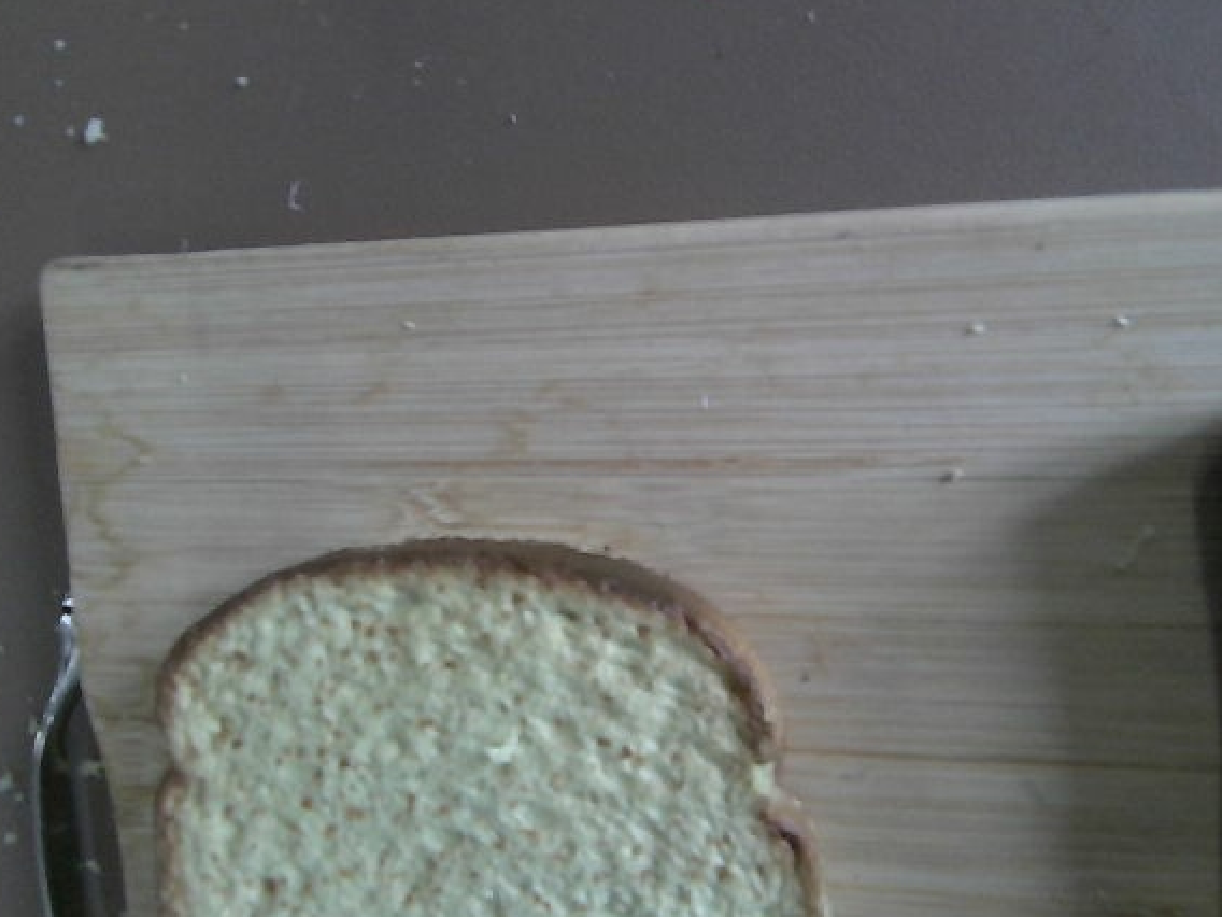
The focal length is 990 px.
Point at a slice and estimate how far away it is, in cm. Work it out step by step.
Pixel: (452, 748)
Opposite edges: (173, 756), (775, 756)
Size in pixels = 775 − 173 = 602 px
Actual size ≈ 9.9 cm
Depth = focal length × actual size / size in pixels = 990 × 9.9 / 602 = 16.3 cm
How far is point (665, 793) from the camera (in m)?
0.152
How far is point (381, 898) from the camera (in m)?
0.162
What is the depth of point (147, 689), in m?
0.187
